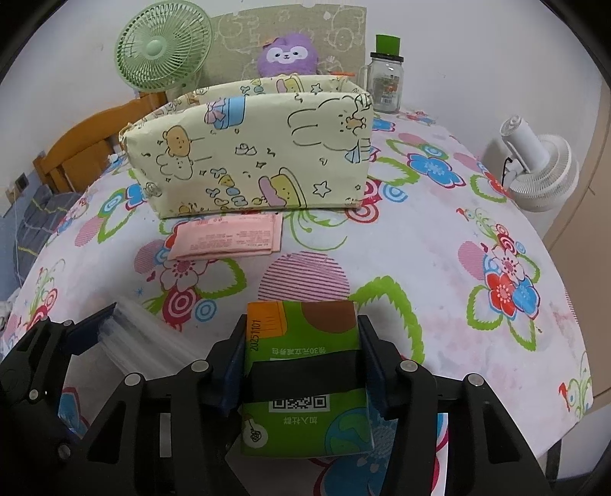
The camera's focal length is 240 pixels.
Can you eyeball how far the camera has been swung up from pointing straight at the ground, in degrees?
42

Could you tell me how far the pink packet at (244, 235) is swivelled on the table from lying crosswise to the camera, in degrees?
3

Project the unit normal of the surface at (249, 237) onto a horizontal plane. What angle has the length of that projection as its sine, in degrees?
6

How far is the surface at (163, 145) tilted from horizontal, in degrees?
90

